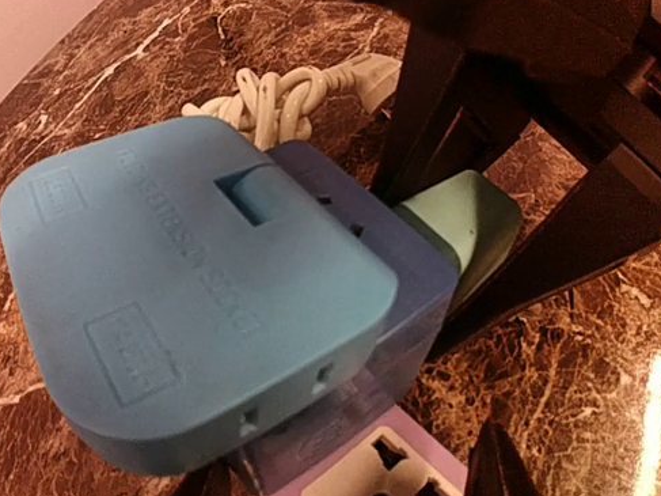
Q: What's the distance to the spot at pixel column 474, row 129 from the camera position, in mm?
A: 136 mm
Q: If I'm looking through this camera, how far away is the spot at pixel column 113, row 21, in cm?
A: 39.2 cm
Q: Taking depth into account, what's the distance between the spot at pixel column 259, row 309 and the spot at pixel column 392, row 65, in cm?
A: 19.3 cm
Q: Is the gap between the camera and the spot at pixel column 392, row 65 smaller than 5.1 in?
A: no
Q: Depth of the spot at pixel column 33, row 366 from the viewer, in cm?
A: 19.5 cm
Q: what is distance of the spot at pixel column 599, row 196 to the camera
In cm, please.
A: 8.5 cm
